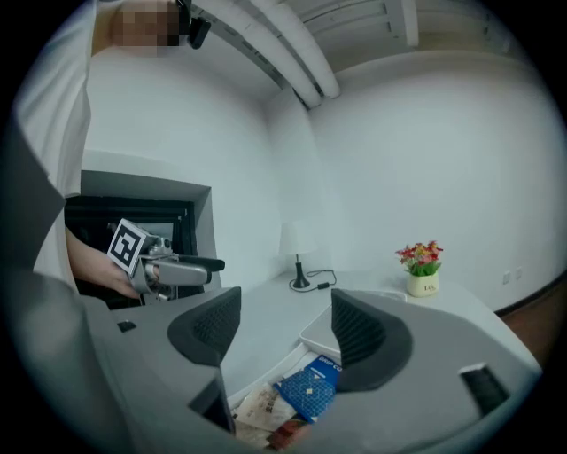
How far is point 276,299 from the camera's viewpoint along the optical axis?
0.59m

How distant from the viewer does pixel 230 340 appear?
0.223ft

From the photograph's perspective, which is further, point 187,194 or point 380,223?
point 380,223

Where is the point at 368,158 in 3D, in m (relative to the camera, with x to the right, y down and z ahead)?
(0.677, -0.529, 0.899)

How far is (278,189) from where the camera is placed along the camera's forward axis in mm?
1158

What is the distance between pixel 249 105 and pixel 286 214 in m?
1.19

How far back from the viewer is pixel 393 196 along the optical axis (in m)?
0.81

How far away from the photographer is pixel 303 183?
3.386 feet

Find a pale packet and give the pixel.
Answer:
[262, 410]

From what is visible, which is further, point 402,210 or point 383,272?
point 402,210

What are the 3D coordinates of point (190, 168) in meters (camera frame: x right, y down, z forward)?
(-0.460, -0.274, 0.542)

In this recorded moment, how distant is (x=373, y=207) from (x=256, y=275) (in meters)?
0.98

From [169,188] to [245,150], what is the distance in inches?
24.94

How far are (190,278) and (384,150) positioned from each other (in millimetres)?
1311

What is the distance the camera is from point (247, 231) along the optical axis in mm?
827

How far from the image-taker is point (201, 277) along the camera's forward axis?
6.25 inches

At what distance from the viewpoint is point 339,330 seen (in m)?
0.07

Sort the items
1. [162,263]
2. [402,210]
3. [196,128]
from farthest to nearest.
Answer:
[402,210] → [196,128] → [162,263]
